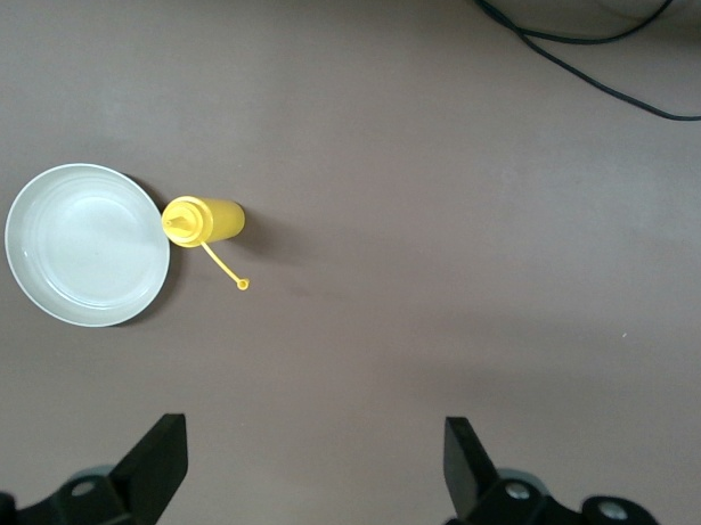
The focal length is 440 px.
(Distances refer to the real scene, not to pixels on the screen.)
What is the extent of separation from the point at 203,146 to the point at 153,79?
0.320ft

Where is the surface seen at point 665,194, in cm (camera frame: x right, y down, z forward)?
(39.0, -8.5, 54.4)

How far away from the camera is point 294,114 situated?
1.734 feet

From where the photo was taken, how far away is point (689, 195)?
0.544m

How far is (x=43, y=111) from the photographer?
0.529 m

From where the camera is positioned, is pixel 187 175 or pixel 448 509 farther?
pixel 448 509

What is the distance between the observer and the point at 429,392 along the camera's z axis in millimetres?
578

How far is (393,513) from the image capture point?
0.602 m

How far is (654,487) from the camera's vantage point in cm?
59.6

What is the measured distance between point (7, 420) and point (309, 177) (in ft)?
1.708

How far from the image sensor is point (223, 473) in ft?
1.948

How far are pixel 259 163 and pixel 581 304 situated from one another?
1.455ft

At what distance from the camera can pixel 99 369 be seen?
57.3 centimetres

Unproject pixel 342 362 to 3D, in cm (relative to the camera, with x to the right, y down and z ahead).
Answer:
(-1.0, 13.0, 57.2)

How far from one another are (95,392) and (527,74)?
0.680 meters

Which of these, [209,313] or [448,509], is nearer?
[209,313]

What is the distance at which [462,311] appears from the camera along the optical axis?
56.3 centimetres

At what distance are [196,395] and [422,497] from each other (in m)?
0.336

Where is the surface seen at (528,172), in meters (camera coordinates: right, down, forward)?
(0.218, -0.110, 0.540)

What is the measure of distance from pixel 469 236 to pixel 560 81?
0.697 ft
